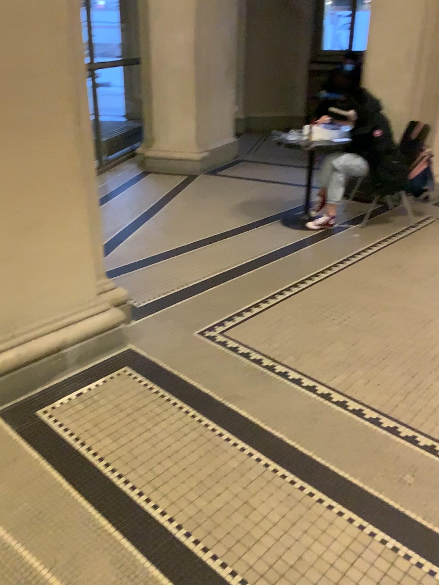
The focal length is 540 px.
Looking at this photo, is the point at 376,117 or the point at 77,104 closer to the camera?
the point at 77,104

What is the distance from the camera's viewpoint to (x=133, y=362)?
2651 mm

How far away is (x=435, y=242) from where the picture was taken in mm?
4266

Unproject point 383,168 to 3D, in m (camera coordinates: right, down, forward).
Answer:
(1.33, -1.00, 4.35)

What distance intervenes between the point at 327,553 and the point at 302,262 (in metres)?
2.38

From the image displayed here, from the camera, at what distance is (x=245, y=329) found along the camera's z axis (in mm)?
2984

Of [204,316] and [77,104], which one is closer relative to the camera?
[77,104]

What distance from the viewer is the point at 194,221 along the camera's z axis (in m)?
4.63

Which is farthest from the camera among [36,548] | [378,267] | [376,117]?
[376,117]

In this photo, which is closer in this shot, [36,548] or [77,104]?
[36,548]

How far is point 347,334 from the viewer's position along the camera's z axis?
2.94m

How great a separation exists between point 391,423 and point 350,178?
2.57 m

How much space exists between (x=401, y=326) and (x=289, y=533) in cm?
159

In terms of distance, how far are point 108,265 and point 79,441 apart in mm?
1782

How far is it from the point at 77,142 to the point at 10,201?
0.40 metres

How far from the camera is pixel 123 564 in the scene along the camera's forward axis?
1660 mm

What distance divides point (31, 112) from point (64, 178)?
1.04 ft

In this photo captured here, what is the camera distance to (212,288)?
345 centimetres

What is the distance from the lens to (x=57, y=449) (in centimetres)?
211

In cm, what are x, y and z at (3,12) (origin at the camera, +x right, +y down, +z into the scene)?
(-78, -102, 194)

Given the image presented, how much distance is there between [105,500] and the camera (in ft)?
6.18

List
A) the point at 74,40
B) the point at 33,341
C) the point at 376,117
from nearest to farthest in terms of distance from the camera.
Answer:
the point at 74,40 → the point at 33,341 → the point at 376,117

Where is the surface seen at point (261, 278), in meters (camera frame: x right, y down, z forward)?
(0.28, -0.10, 3.60)
